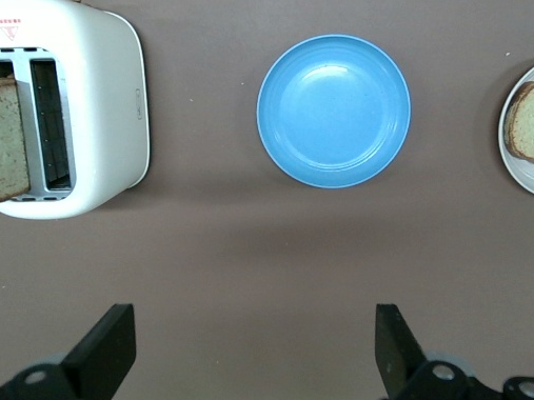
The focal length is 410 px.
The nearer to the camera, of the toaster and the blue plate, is the toaster.
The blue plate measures 19.9 cm across.
